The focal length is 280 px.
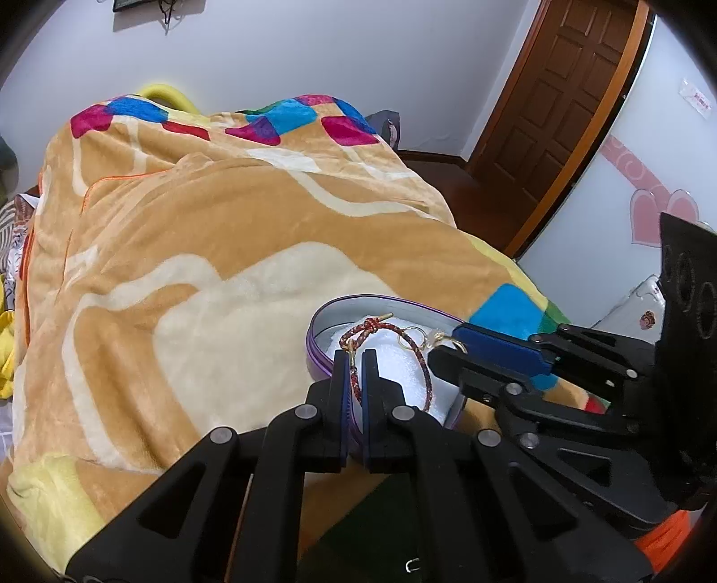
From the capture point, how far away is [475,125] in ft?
5.635

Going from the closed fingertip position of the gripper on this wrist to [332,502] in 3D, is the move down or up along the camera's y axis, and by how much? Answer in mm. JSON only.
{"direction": "down", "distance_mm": 76}

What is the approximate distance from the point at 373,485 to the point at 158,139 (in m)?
0.509

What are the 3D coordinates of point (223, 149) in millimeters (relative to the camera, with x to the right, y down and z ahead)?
(-220, -227, 367)

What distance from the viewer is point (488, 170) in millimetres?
1754

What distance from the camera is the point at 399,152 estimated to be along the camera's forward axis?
1685mm

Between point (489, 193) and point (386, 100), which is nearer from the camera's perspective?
point (386, 100)

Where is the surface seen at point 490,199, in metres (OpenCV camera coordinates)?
(0.949, -0.649, 1.761)

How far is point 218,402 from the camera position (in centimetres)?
13.3

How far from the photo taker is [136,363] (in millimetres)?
123

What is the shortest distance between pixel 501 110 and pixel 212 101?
1.831 meters

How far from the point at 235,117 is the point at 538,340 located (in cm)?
72.7

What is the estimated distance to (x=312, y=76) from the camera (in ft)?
3.396

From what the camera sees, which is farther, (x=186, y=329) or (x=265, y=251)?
(x=265, y=251)

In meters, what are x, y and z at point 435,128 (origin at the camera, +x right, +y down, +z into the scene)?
(0.535, -1.112, 1.632)

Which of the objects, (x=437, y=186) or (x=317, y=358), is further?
(x=437, y=186)

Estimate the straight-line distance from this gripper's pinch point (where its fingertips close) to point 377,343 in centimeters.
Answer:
3.1

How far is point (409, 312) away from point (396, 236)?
4.06 inches

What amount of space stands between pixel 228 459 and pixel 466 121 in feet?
7.305

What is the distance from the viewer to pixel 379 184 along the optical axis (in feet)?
1.544

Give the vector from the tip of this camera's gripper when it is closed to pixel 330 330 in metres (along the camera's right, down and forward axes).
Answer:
(-0.017, -0.010, 0.036)

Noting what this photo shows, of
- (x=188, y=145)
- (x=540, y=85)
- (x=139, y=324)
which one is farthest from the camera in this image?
(x=540, y=85)

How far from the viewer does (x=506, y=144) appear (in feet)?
5.050

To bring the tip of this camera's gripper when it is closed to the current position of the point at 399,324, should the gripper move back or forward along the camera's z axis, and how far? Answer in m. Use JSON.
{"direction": "forward", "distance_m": 0.041}

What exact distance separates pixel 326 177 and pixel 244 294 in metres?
0.169

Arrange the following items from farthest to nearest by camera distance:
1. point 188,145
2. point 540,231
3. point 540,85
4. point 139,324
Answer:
point 540,85, point 540,231, point 188,145, point 139,324

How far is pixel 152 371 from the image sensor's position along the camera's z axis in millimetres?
126
